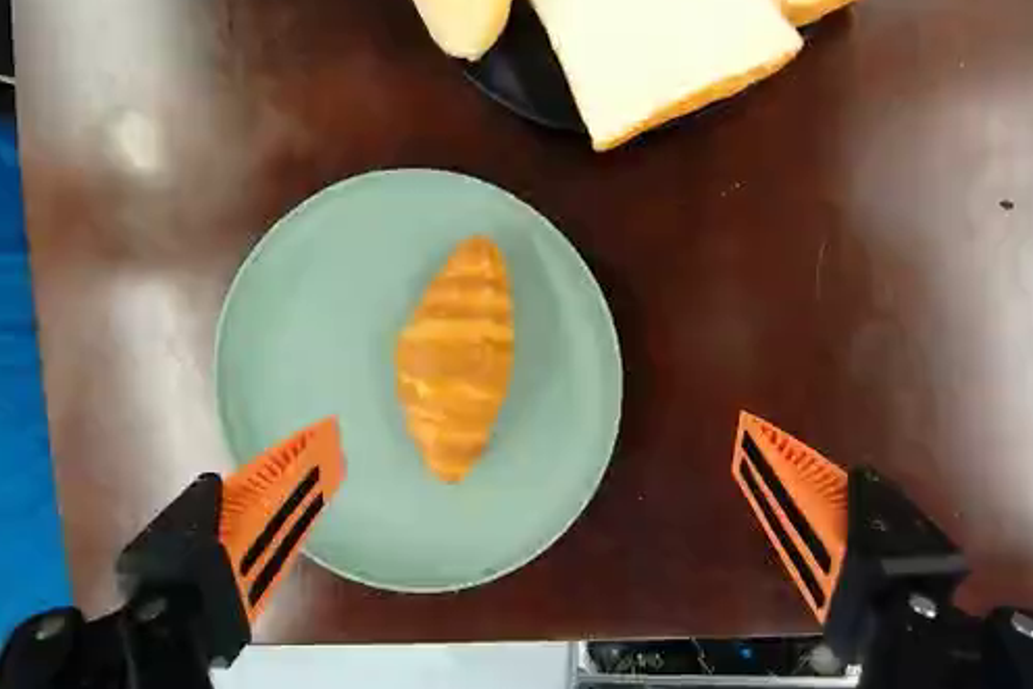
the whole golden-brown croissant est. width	6.4 cm
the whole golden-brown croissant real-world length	13.3 cm
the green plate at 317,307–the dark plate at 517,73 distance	19.1 cm
